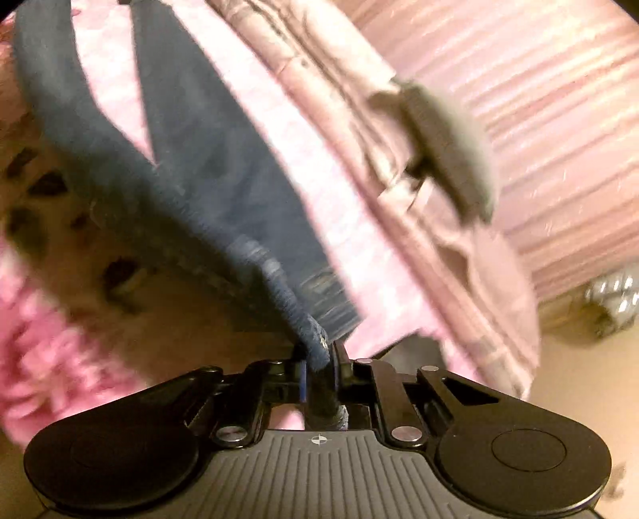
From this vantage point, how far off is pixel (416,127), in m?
0.583 m.
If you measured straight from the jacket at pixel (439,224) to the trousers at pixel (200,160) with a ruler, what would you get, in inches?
19.0 in.
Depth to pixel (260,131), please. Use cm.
45.8 cm.
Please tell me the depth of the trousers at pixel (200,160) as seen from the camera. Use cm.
35.0 cm.
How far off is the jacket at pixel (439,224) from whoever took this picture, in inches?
22.8 in.
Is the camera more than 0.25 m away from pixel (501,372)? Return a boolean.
True
